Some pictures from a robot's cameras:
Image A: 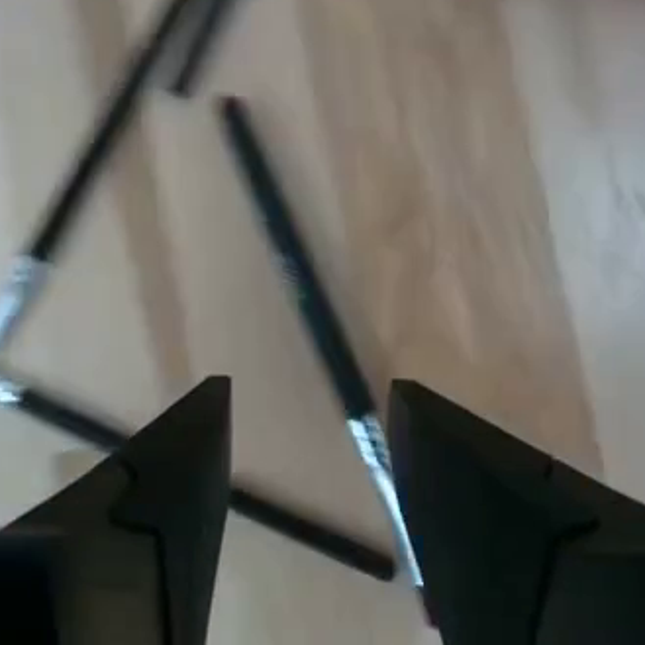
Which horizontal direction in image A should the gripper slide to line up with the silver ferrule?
left
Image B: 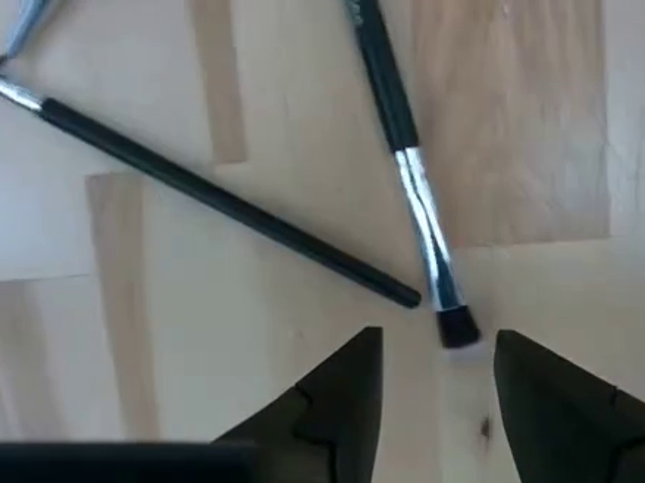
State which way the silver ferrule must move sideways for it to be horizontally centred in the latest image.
left
